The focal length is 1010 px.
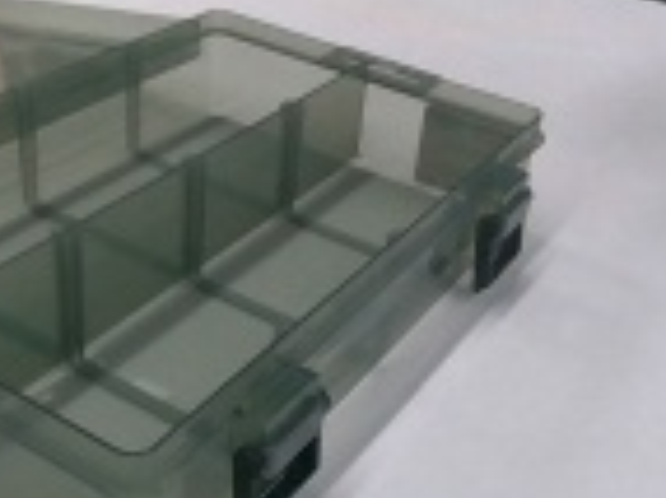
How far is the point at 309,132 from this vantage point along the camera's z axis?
321 mm

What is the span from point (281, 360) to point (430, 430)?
2.34 inches

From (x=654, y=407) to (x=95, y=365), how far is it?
14.5 cm

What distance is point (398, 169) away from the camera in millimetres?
352

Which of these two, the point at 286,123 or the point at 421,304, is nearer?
the point at 421,304

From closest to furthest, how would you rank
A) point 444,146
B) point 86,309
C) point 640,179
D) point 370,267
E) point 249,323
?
point 370,267, point 86,309, point 249,323, point 444,146, point 640,179

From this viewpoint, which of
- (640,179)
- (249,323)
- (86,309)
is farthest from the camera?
(640,179)

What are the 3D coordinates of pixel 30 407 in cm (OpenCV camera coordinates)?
(-5.5, 2.9, 18.2)

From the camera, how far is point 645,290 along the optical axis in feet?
1.02

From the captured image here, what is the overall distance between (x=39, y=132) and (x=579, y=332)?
172mm

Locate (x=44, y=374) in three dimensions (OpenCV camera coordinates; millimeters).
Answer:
(-71, 31, 248)

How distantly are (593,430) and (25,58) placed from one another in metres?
0.28

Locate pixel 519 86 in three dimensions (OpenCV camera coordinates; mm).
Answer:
(81, -71, 441)

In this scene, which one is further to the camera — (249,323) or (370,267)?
(249,323)

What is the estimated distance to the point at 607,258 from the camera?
0.33 meters

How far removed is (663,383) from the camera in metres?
0.27

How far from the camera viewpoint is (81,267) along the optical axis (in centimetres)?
24.5

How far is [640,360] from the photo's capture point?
28.1cm

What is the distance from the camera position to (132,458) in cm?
17.5

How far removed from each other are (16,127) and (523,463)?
0.18 meters

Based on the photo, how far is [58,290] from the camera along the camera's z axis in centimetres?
24.1

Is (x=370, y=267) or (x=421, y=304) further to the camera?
(x=421, y=304)
